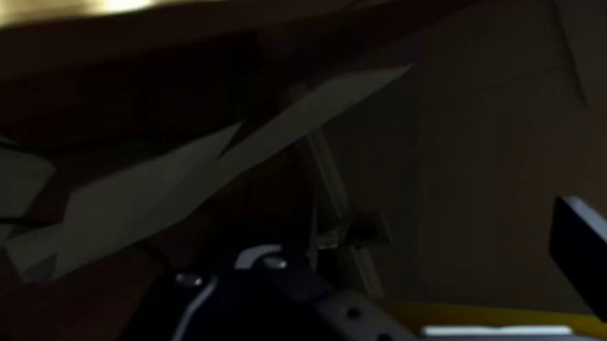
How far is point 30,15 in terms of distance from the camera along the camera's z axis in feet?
0.299

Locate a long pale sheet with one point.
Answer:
(176, 180)

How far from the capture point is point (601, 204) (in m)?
0.762

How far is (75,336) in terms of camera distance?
0.746 meters

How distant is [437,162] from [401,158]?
83 millimetres

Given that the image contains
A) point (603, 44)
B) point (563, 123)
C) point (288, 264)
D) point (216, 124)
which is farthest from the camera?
point (216, 124)

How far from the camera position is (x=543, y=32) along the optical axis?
2.414 feet

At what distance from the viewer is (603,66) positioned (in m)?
0.692

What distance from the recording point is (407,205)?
1035 millimetres

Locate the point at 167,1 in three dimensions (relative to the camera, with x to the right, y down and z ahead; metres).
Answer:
(-0.029, -0.036, 0.109)

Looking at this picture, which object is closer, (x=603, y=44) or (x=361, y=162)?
(x=603, y=44)

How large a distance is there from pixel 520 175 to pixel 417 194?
0.723ft

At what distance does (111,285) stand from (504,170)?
0.663 meters

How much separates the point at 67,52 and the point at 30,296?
2.308ft

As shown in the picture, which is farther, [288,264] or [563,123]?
[563,123]

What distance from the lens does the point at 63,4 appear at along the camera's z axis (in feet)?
0.312

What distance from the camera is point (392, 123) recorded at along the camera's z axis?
98.7cm

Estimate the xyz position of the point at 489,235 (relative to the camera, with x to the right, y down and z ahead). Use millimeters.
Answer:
(349, 123, 925)
